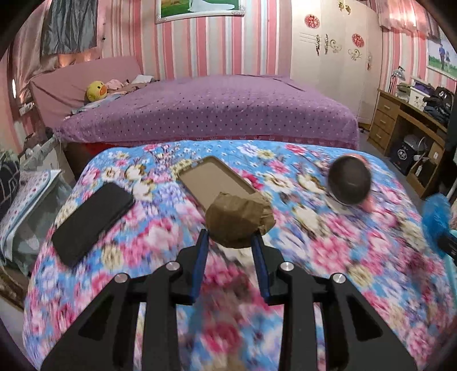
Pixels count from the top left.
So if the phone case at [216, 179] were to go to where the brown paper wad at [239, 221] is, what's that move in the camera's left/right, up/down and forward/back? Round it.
Right 3 centimetres, down 4 centimetres and back 15 centimetres.

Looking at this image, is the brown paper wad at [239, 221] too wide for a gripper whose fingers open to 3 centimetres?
Yes.

